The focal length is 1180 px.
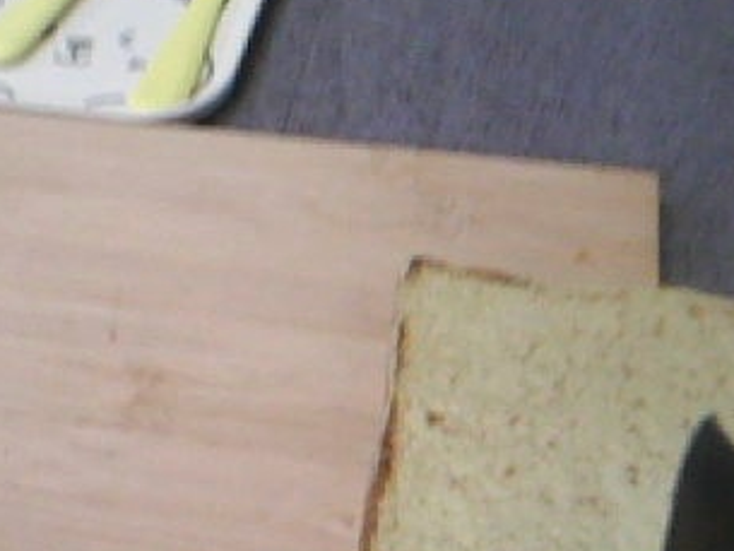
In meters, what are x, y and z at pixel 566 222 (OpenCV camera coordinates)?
(0.062, -0.017, 0.382)

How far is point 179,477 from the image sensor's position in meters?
0.320

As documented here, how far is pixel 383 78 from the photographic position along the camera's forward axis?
450mm

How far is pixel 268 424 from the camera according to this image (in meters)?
0.332

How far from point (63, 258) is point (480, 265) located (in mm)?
131

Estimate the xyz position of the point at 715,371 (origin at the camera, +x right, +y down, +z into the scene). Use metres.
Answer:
(0.092, 0.025, 0.328)

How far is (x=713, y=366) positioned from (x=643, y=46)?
17.5cm

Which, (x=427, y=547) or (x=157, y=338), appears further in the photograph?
(x=157, y=338)

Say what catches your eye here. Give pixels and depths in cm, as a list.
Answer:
- bread (593,489): 30.4 cm

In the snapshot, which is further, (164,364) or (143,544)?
(164,364)

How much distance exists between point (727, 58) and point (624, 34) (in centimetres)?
3.8

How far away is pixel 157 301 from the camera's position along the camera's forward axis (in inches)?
14.09

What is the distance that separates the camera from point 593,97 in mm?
444

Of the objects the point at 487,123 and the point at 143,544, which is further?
the point at 487,123

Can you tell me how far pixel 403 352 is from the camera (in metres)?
0.329

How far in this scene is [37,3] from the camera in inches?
18.13

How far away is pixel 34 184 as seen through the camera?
389 millimetres

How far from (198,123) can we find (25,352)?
124mm
